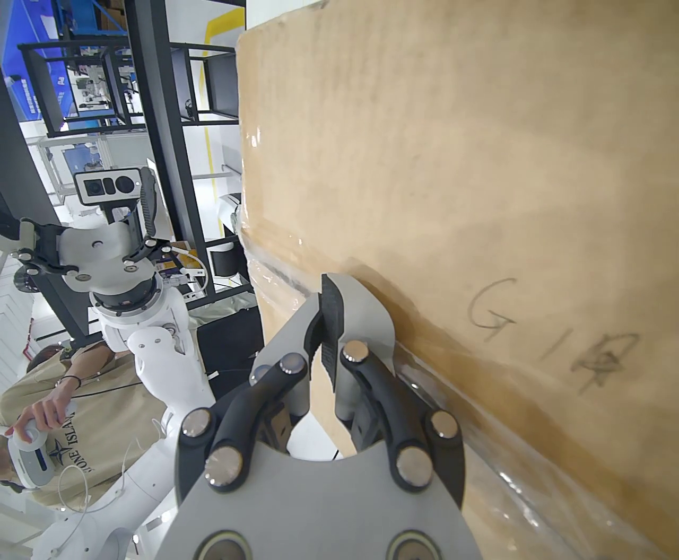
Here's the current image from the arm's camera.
The real-world distance between the point at 90,369 and the point at 75,492 is approximately thirty centimetres.
The depth of the point at 139,411 is sixty-six centimetres.
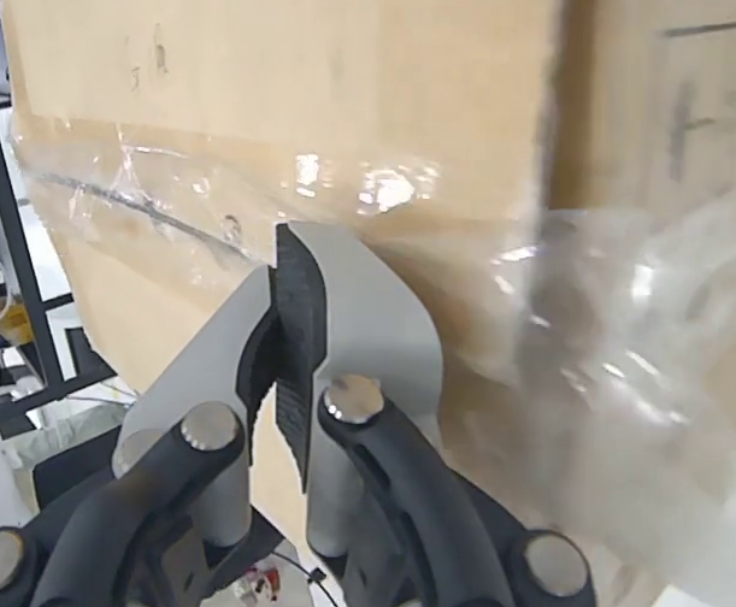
The real-world distance between the point at 584,147 and the point at 319,314 is approximately five centimetres.
The depth of the point at 92,65 is twenty centimetres.
